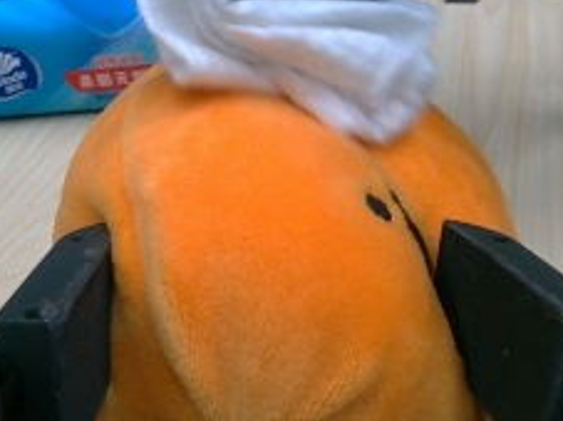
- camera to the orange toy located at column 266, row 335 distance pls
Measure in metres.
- Roughly 0.069 m from the viewpoint.
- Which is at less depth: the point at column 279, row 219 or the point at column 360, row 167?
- The point at column 279, row 219 is closer to the camera.
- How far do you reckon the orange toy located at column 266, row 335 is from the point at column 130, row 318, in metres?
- Estimated: 0.020 m.
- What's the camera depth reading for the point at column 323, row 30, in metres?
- 0.098 m or so.
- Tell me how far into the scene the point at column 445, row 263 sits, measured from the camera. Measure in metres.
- I'd estimate 0.092 m.
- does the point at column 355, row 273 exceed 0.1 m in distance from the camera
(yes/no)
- no
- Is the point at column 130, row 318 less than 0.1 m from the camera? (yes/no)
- yes
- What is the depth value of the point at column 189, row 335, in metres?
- The depth is 0.068 m.
